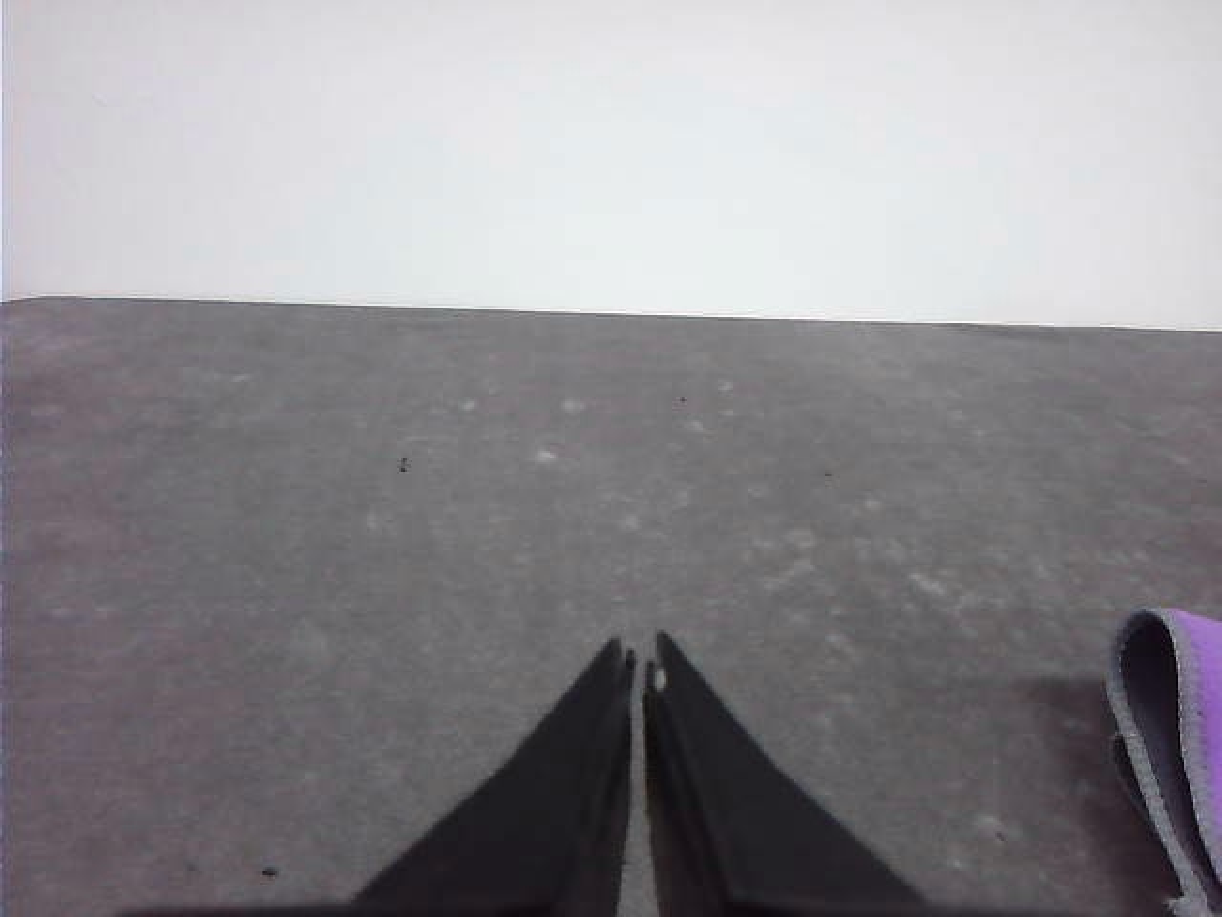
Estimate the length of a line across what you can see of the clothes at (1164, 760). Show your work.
True span ≈ 7.8 cm
Endpoints: (1164, 610), (1164, 854)
Apparent span = 854 - 610 = 244 px
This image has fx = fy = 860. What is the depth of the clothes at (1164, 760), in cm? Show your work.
Distance = focal length * true span / apparent span = 860 * 7.8 / 244 = 27.5 cm
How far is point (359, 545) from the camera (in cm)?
39.8
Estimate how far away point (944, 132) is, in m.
0.70
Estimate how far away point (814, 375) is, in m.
0.64
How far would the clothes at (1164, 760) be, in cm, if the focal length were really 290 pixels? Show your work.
Distance = focal length * true span / apparent span = 290 * 7.8 / 244 = 9.3 cm
